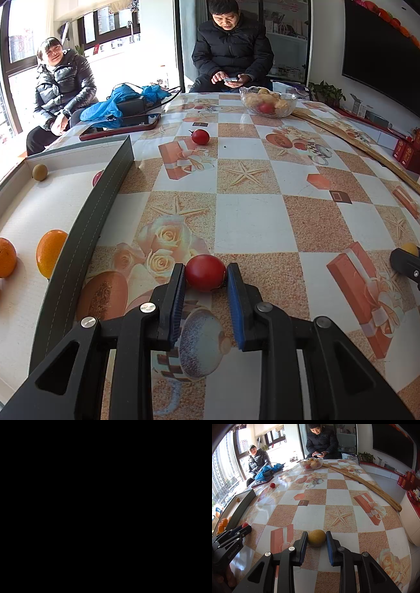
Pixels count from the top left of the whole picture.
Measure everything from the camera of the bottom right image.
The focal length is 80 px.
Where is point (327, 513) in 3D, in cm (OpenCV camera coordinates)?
(2.1, 0.3, 16.0)

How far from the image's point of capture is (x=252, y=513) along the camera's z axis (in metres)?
0.194

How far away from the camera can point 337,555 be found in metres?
0.068

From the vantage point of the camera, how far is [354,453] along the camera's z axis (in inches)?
49.86

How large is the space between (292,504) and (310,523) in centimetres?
7.5

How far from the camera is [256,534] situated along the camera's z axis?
141 millimetres

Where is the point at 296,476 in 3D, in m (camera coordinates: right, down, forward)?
(-0.089, -0.161, 0.321)

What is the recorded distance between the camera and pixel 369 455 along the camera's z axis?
4.152ft

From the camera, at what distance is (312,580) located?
0.081m

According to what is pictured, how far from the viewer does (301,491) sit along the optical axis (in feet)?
0.738

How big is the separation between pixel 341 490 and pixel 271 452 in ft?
6.340

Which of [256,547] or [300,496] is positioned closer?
[256,547]

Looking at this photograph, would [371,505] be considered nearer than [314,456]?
Yes

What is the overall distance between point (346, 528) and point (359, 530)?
0.98 inches

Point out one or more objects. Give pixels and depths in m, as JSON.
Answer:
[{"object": "long wooden board", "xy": [361, 481], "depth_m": 0.218}, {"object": "yellow-brown round fruit", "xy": [316, 537], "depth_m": 0.103}]

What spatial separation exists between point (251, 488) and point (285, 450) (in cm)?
140.3

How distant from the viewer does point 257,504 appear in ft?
0.717

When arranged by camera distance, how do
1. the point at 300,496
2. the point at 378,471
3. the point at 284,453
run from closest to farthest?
the point at 300,496, the point at 284,453, the point at 378,471
